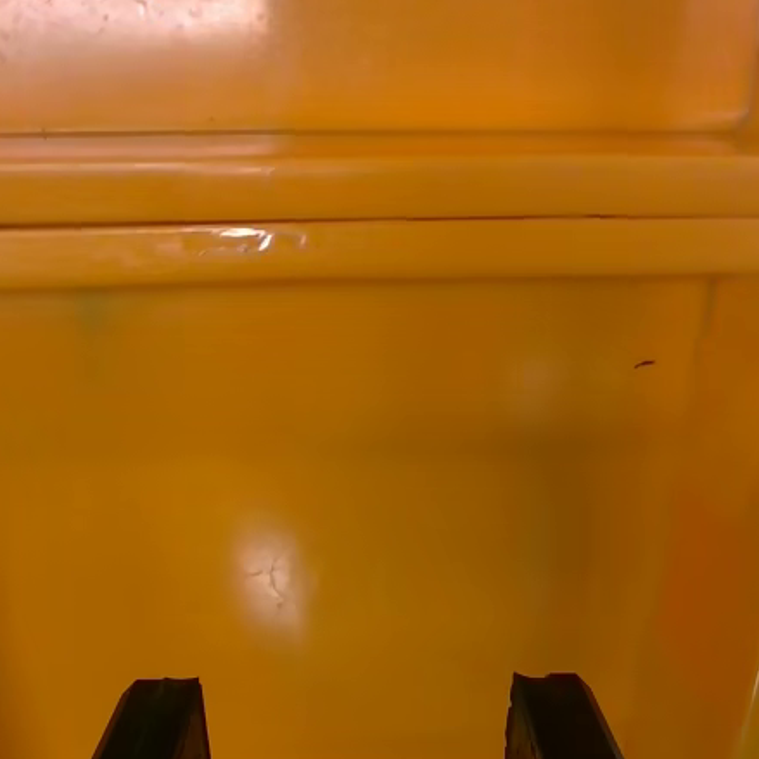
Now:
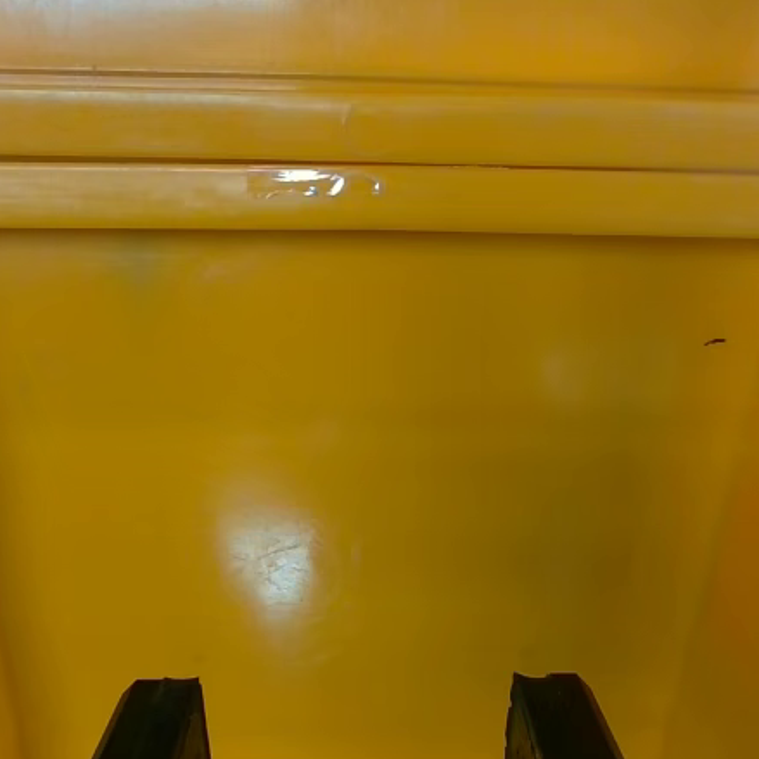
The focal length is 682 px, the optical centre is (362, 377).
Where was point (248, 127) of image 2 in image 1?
[180, 191]
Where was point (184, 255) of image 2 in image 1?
[136, 301]
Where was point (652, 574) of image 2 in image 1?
[603, 587]
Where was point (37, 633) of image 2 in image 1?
[9, 670]
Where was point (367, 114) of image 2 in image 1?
[290, 176]
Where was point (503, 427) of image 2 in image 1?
[451, 453]
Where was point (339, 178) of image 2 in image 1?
[267, 235]
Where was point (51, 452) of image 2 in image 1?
[16, 493]
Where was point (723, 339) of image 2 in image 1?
[652, 361]
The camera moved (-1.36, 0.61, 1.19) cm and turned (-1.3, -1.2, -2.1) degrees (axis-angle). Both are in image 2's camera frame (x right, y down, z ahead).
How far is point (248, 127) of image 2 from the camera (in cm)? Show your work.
Same point in image 1: (180, 191)
Lens distortion: small
With the camera's turn undone = (180, 191) rotated by (1.3, 1.2, 2.1) degrees = (201, 169)
Parallax in x = 201 - 248 = -47 px
Pixels from centre = 201 - 362 = -161 px
Depth = (focal length * move right - pixels from centre * move ahead) / parallax = (682 * (-1.36) - (-161) * 1.19) / (-47) = (-927.52 - (-191.59)) / (-47) = -735.93 / (-47) = 15.7 cm
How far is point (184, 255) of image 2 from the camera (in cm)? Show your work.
Same point in image 1: (136, 301)
Lens distortion: small
With the camera's turn undone = (136, 301) rotated by (1.3, 1.2, 2.1) degrees = (154, 278)
Parallax in x = 154 - 184 = -30 px
Pixels from centre = 154 - 362 = -208 px
Depth = (focal length * move right - pixels from centre * move ahead) / parallax = (682 * (-1.36) - (-208) * 1.19) / (-30) = (-927.52 - (-247.52)) / (-30) = -680 / (-30) = 22.7 cm
